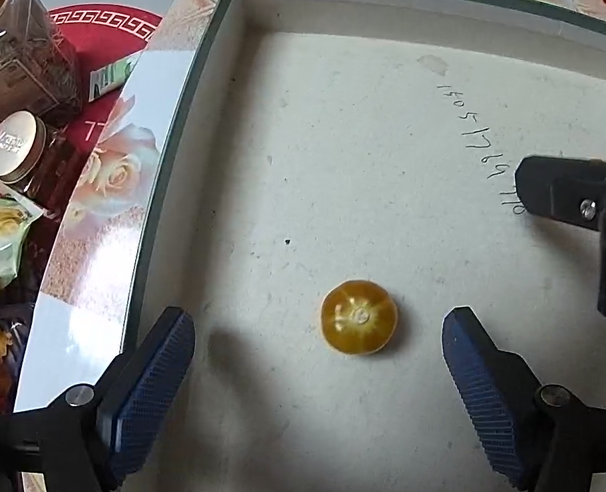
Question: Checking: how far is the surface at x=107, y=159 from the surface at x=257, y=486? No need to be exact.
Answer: 15 centimeters.

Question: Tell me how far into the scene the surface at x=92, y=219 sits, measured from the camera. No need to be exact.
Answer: 16 centimeters.

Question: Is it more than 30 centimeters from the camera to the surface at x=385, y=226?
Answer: No.

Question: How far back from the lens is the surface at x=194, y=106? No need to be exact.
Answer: 13 centimeters.

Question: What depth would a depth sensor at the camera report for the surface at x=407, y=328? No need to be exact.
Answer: 13 centimeters.

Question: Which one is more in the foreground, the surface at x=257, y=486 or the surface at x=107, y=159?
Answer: The surface at x=257, y=486.

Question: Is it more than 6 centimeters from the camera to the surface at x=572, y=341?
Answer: Yes.

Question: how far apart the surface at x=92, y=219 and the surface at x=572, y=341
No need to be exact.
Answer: 20 centimeters.

